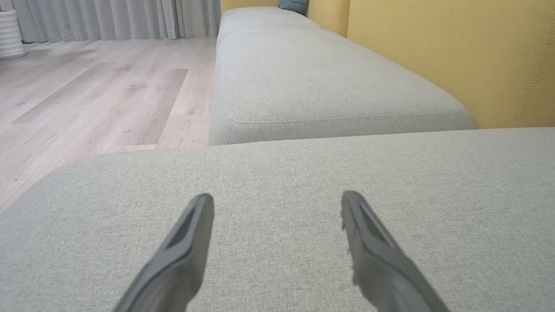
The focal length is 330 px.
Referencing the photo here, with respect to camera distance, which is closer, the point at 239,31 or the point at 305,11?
the point at 239,31

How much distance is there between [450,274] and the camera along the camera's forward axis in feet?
0.79

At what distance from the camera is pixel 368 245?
0.08m

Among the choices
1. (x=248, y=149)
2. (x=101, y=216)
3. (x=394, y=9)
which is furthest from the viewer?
(x=394, y=9)

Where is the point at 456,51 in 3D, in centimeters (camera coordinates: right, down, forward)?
(44.2, -25.8, 81.0)

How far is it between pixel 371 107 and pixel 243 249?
492mm

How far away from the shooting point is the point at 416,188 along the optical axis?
1.112 feet

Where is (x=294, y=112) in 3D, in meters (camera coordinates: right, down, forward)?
(0.033, -0.086, 0.650)

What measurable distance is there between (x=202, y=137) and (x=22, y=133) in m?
0.80

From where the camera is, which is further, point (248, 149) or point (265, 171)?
point (248, 149)

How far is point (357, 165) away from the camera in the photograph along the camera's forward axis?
1.280 ft

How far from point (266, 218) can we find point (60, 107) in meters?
1.80

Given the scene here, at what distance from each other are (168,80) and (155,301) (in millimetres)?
2212

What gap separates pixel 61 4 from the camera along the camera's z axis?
3.30 m

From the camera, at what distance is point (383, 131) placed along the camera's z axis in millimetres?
669

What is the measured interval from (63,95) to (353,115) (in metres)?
1.83

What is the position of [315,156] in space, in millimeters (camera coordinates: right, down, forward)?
(48, 1, 418)

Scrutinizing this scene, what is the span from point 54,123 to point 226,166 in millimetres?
1466

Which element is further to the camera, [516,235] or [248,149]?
[248,149]

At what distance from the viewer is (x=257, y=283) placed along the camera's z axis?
0.782 ft

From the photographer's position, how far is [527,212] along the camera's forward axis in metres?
0.30

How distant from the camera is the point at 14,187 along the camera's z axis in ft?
3.35

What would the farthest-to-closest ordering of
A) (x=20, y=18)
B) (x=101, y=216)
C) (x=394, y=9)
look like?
(x=20, y=18) > (x=394, y=9) > (x=101, y=216)
